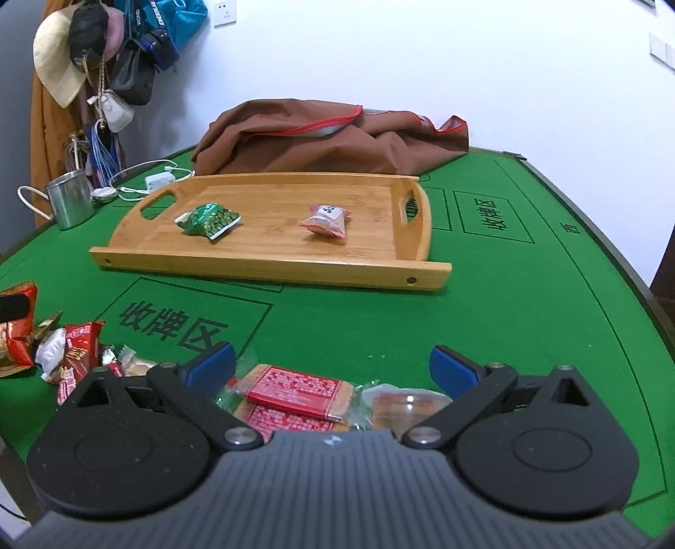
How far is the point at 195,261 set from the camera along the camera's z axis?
10.50 inches

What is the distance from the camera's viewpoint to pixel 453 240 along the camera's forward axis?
336 millimetres

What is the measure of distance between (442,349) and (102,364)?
0.208 meters

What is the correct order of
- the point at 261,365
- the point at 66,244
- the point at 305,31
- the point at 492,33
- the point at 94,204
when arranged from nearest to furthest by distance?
the point at 261,365, the point at 66,244, the point at 94,204, the point at 492,33, the point at 305,31

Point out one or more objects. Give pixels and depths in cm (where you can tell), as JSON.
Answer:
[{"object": "wooden tray", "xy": [270, 265], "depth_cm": 25.8}, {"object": "clear-wrapped snack", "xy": [404, 403]}, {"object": "green packet", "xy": [209, 220], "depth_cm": 31.7}, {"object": "pink packet", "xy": [327, 220], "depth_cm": 30.7}, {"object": "steel mug", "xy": [70, 202], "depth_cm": 39.8}, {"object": "brown cloth bag", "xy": [329, 139], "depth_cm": 44.4}]

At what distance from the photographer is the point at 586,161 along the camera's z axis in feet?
2.240

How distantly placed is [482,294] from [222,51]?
1.038m

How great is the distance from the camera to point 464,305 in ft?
0.796

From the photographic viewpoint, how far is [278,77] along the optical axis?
82.0 centimetres

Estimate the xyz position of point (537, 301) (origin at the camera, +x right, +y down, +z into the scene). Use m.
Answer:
(0.186, 0.029, 0.242)

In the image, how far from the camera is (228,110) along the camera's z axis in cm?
49.2

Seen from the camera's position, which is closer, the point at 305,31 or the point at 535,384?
the point at 535,384

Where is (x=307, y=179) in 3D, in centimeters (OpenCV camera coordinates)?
(-3.8, -13.6, 46.2)

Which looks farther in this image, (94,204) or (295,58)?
(295,58)

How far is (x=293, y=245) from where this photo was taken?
0.309 meters

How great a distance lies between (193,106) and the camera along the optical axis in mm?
931

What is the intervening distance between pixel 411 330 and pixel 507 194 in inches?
15.63

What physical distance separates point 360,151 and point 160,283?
32.2cm
